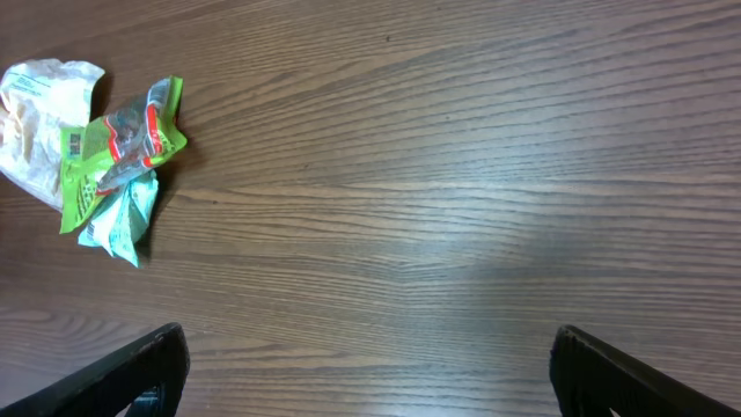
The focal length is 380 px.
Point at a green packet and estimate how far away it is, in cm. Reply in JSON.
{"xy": [127, 143], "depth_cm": 40.9}
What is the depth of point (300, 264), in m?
0.383
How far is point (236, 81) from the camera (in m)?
0.414
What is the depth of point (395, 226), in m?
0.349
